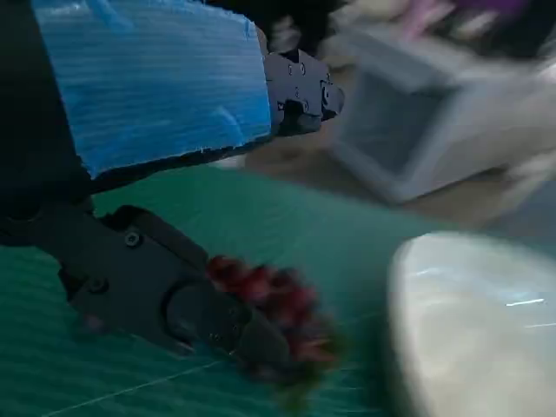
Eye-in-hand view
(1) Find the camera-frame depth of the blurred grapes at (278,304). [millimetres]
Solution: Maybe 207 millimetres.
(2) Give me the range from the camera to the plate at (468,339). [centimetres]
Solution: 29.1 centimetres.
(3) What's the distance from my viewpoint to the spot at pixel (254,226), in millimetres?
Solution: 342 millimetres or so.
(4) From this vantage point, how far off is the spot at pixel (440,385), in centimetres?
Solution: The spot at pixel (440,385) sits about 25.1 centimetres away.
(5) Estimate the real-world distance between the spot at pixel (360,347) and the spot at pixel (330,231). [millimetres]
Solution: The distance is about 134 millimetres.
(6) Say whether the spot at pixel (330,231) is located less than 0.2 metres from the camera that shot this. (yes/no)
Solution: No.
